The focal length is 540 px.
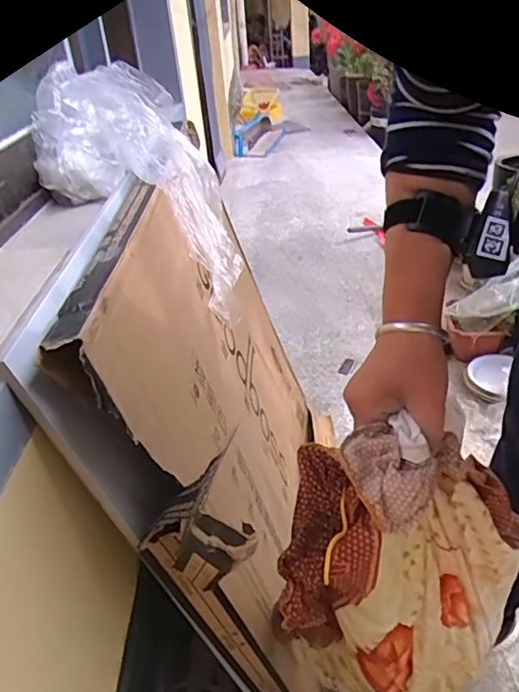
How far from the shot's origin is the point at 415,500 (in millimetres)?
385

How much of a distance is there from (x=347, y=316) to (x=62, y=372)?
1655 mm

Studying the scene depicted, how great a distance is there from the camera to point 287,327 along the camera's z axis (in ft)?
6.28

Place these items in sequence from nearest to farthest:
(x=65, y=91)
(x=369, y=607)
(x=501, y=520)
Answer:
(x=369, y=607) < (x=501, y=520) < (x=65, y=91)

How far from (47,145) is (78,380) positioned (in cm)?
44.3

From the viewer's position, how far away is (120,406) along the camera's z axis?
41.1 cm

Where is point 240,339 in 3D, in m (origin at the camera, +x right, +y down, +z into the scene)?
(-0.036, -0.013, 1.027)

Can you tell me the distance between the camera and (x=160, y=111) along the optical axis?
30.35 inches

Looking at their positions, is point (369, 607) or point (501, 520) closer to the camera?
point (369, 607)

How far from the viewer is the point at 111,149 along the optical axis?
2.426ft

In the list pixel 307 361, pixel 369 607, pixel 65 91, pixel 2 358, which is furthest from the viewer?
pixel 307 361

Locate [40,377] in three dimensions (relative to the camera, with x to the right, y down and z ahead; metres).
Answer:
(-0.163, 0.024, 0.402)

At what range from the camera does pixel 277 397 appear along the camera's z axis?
1202 mm

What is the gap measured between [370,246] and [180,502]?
2246 millimetres

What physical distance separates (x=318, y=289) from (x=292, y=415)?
972 mm

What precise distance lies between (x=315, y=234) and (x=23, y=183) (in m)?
2.18

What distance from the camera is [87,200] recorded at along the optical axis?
0.75m

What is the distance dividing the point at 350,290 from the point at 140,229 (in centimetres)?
166.6

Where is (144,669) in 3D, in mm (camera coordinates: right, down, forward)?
(-142, 399, 666)

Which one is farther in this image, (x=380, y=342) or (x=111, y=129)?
(x=111, y=129)

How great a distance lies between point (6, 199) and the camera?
2.097 feet

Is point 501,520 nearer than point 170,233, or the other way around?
point 501,520

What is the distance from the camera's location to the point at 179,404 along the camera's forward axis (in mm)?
565
